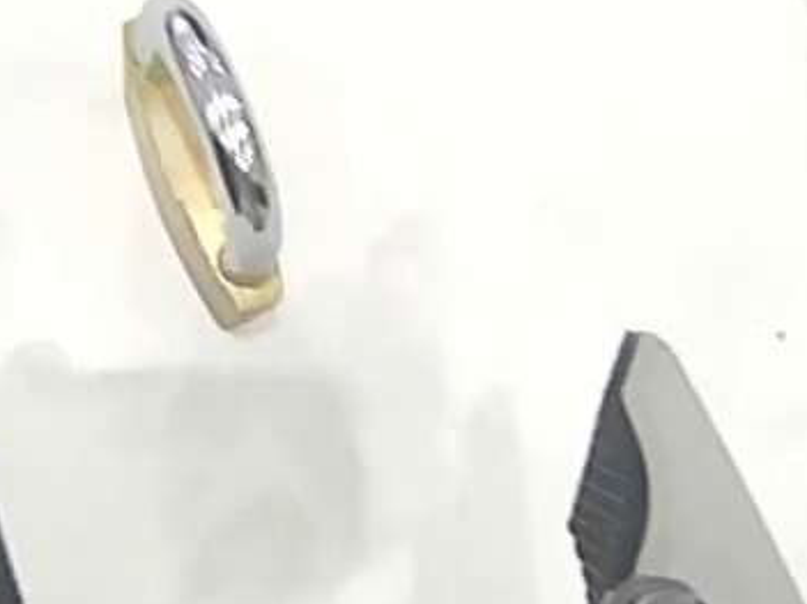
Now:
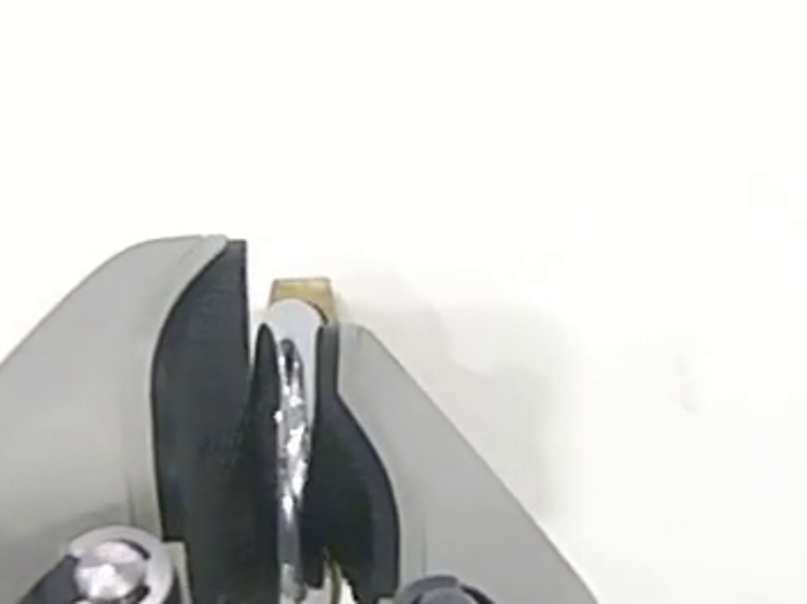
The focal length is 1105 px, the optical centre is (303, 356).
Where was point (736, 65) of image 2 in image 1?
out of view
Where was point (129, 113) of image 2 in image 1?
out of view
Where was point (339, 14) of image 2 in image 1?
out of view
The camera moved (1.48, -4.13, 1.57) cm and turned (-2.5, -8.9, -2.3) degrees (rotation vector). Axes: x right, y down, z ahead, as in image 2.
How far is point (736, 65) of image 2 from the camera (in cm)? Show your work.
Match in image 1: out of view, so can't triangulate
Depth ≈ 16.7 cm
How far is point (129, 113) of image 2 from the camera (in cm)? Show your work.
Match in image 1: out of view, so can't triangulate
Depth ≈ 17.0 cm
